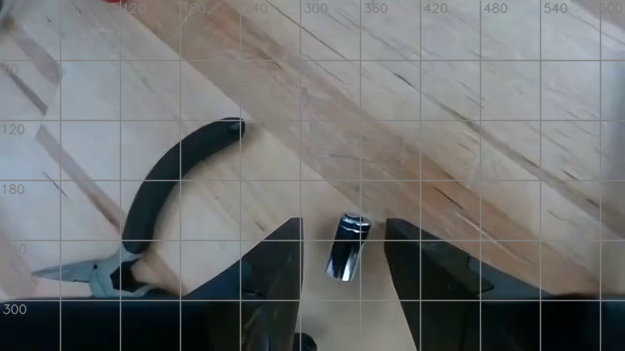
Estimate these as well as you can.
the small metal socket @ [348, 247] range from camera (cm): 10.9
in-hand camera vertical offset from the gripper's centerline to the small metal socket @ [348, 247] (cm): down: 0.5
